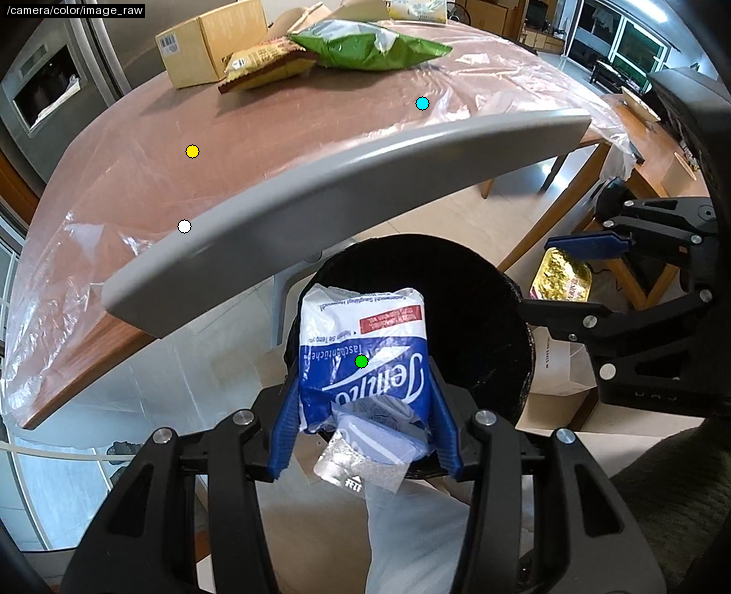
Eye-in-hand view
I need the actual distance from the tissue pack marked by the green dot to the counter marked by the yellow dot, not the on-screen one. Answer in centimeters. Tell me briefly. ~14.9cm
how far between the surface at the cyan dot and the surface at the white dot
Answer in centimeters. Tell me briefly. The distance is about 14.5cm.
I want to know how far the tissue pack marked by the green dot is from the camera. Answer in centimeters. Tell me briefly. Maybe 9.5cm.
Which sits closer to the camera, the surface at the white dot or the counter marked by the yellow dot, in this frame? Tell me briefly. The surface at the white dot is nearer the lens.
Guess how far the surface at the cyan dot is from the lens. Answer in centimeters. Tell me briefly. Around 13.5cm.
